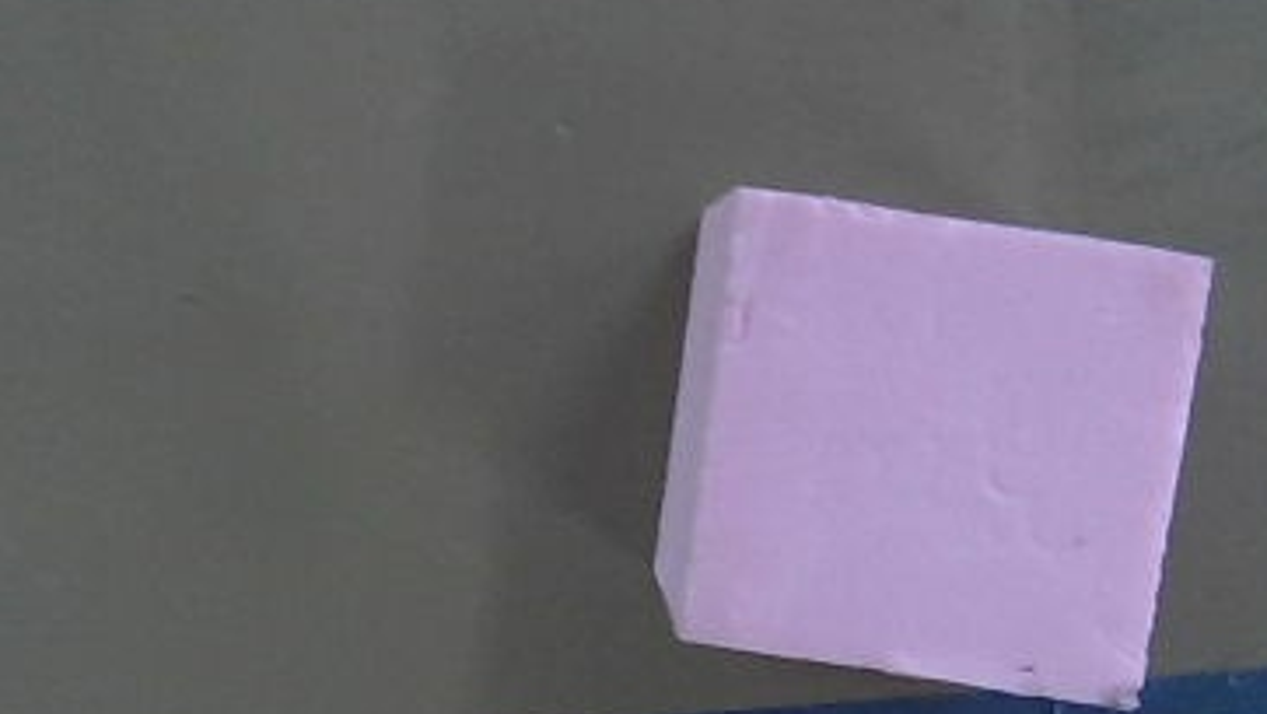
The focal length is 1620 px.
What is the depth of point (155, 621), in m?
0.269
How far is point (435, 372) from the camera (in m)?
0.267
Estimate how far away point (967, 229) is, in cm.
20.7
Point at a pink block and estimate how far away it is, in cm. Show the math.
Location: (929, 407)
Edges: (892, 670), (961, 220)
Apparent span = sqrt((961 - 892)^2 + (670 - 220)^2) = 455 px
Physical span ≈ 5.9 cm
Distance = focal length * physical span / apparent span = 1620 * 5.9 / 455 = 21.0 cm
